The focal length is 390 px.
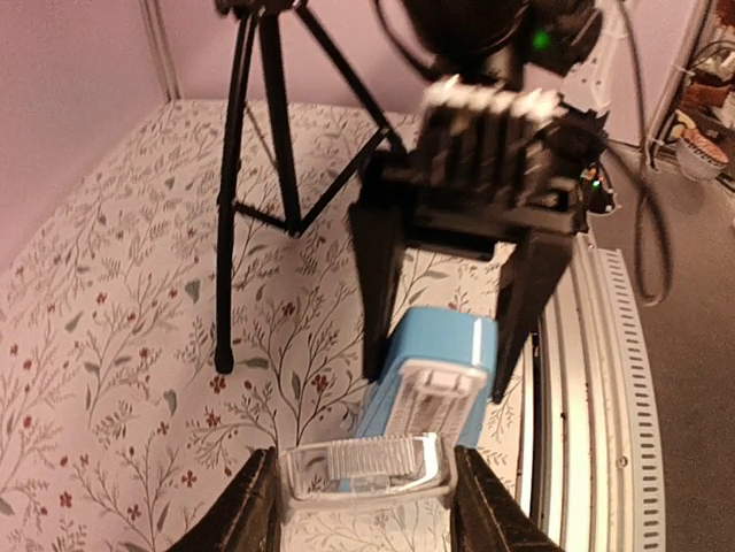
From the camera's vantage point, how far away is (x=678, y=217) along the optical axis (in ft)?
1.655

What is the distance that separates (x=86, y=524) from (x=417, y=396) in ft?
1.079

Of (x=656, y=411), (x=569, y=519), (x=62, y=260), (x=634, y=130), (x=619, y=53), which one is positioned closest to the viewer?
(x=569, y=519)

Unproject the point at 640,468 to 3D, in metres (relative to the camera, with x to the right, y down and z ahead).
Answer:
(0.258, 0.185, 0.271)

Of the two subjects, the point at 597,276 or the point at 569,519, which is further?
the point at 597,276

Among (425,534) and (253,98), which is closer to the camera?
(425,534)

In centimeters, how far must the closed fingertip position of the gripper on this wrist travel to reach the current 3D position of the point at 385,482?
1.2

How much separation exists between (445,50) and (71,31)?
668 mm

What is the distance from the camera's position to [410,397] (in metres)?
0.153

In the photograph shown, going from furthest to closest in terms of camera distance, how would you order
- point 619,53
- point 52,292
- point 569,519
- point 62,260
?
point 619,53 → point 62,260 → point 52,292 → point 569,519

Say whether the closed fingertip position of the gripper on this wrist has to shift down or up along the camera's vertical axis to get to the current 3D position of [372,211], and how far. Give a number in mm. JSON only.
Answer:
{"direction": "up", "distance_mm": 77}

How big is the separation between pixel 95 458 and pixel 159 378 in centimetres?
10.4

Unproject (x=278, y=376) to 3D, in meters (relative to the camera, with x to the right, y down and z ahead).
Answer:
(-0.078, 0.097, 0.343)

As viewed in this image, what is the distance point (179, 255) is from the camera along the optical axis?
1.439ft

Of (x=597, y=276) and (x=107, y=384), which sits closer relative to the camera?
(x=107, y=384)

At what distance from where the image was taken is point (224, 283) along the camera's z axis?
1.016 feet

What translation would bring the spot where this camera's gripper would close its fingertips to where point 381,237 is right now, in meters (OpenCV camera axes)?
(0.007, -0.066, 0.068)

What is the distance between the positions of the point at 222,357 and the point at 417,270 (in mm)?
223

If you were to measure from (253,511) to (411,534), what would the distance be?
0.246 m

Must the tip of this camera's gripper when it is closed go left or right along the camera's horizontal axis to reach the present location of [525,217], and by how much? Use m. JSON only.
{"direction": "right", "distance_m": 0.066}

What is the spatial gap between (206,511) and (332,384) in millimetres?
159

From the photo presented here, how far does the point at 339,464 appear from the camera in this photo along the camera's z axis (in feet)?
0.275

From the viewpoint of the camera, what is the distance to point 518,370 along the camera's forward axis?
347 mm

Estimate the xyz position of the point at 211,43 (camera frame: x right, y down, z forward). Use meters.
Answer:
(-0.312, -0.465, 0.668)

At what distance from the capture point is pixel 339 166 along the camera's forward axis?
1.824ft

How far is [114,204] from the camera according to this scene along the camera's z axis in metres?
0.506

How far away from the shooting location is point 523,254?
159 millimetres
